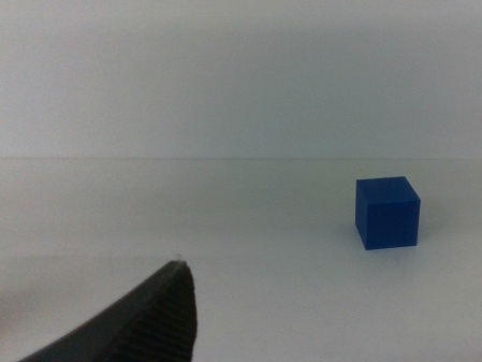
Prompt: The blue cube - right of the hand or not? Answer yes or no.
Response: Yes.

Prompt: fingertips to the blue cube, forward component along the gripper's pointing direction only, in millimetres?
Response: Around 304 millimeters.

